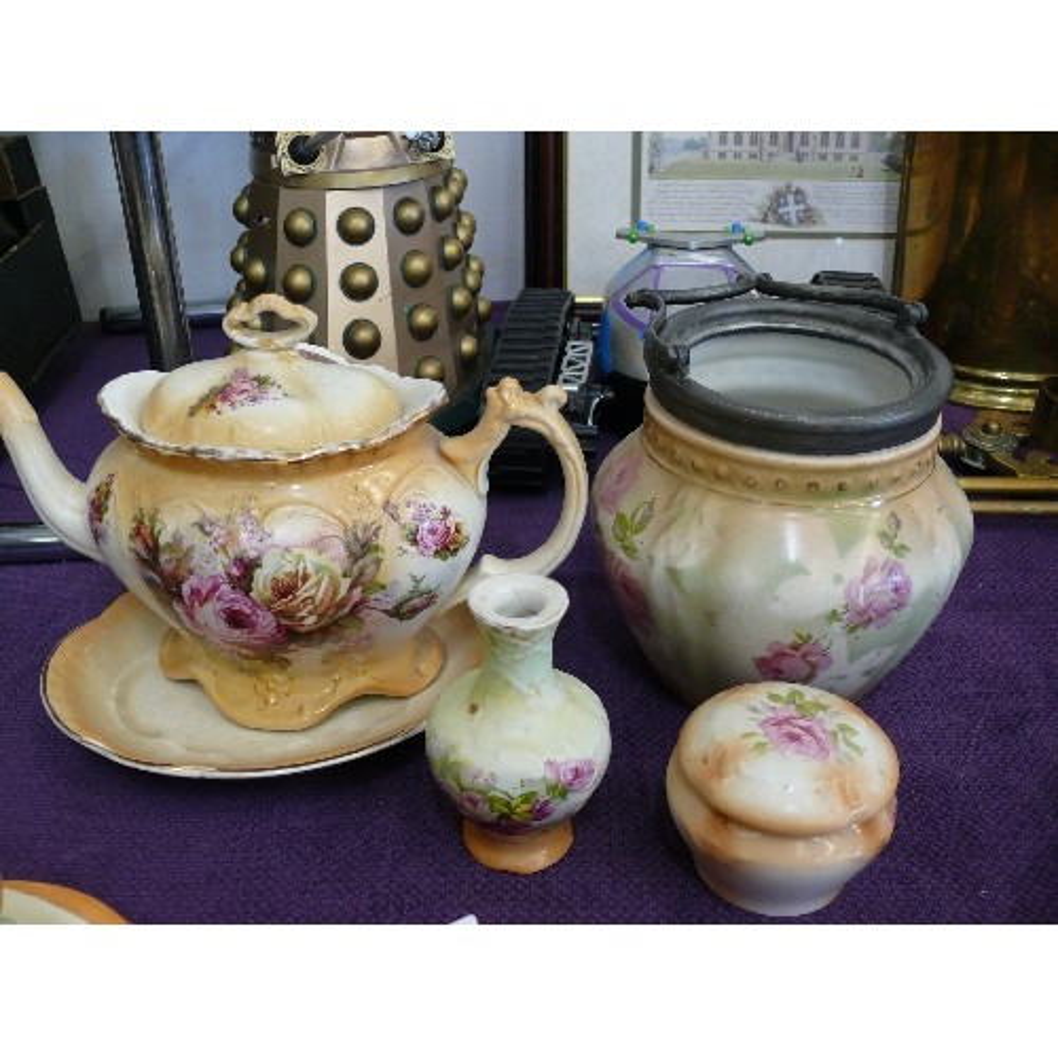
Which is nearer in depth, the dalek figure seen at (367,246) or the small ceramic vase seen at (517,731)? the small ceramic vase
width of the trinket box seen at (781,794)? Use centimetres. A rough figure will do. 8 cm
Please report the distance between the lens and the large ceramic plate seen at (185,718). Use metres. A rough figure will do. 0.73 m
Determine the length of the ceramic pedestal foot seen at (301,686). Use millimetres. 110 mm
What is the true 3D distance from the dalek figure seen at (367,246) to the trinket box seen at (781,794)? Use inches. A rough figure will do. 16 in
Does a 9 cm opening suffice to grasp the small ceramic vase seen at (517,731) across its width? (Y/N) Y
